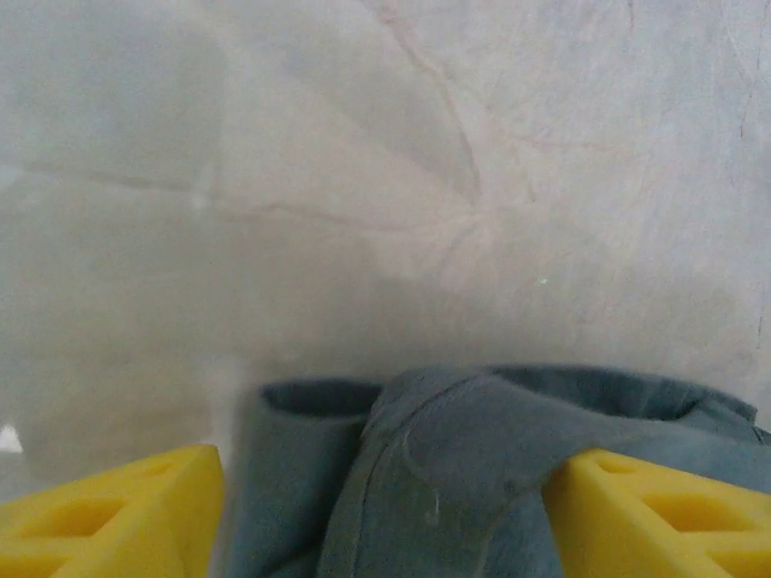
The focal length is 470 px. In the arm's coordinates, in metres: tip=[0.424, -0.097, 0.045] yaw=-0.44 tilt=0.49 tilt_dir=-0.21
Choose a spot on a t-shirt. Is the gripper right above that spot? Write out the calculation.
T-shirt: pixel (482, 447)
Spot straight below the gripper: (382, 469)
Error right in the picture ≈ 0.014 m
Error up in the picture ≈ 0.009 m
Picture right, in the arm's axes = (cos(yaw), sin(yaw)) = (cos(-0.44), sin(-0.44)) = (0.905, -0.426)
Picture up, in the arm's axes = (-sin(yaw), cos(yaw)) = (0.426, 0.905)
Move = error right × picture right + error up × picture up = 0.014 × (0.905, -0.426) + 0.009 × (0.426, 0.905) = (0.017, 0.002) m
Goal = tip + move = (0.424, -0.097) + (0.017, 0.002) = (0.441, -0.095) m
Length of the move = √(0.017² + 0.002²) = 0.017 m
Lined up (within 0.02 m)? 0.017 < 0.02, so yes
